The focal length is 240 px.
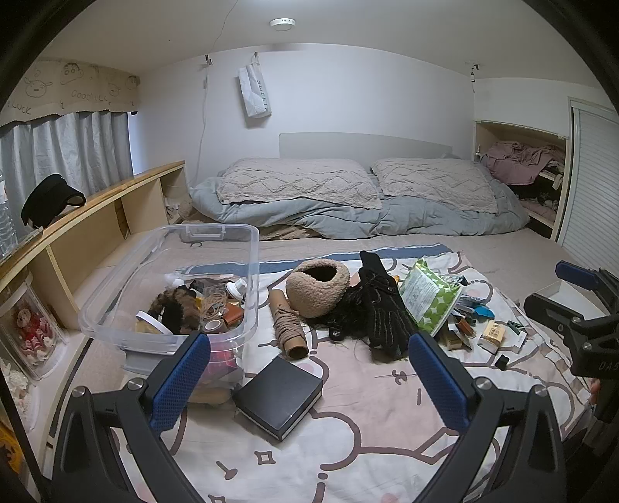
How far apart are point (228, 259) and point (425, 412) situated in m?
0.725

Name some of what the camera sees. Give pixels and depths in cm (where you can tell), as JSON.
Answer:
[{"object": "clear plastic bin", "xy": [170, 279]}, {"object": "fuzzy tan hat", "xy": [317, 288], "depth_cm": 49.4}, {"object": "black box", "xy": [279, 397], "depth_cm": 31.9}]

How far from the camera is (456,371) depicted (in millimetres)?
70

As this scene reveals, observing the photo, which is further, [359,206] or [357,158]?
[357,158]

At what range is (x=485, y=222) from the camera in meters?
0.930

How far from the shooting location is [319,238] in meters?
0.953

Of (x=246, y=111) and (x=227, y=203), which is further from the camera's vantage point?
(x=246, y=111)

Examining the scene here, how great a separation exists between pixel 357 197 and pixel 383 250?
27.9cm

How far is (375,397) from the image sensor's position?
13.80 inches

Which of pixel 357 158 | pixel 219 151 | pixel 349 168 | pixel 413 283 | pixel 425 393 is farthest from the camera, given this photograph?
pixel 357 158

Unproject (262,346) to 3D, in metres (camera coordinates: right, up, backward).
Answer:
(-0.095, -0.170, -0.477)

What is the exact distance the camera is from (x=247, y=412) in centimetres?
30.0

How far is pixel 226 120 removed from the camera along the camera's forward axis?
1078mm

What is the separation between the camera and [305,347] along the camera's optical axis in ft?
1.427

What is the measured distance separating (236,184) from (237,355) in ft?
2.433

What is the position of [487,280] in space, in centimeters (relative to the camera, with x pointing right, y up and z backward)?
(55.6, -4.5, -57.9)

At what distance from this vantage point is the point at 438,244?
33.22 inches

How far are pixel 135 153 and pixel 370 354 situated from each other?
157.8 cm
